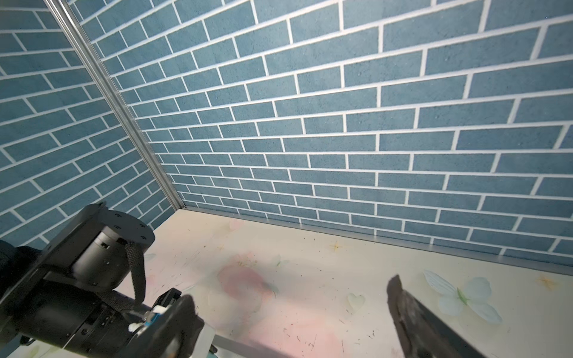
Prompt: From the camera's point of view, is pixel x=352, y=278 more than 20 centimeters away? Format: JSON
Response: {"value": true}

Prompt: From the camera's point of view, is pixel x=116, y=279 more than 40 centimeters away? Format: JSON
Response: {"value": false}

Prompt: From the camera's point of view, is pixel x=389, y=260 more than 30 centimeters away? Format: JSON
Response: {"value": true}

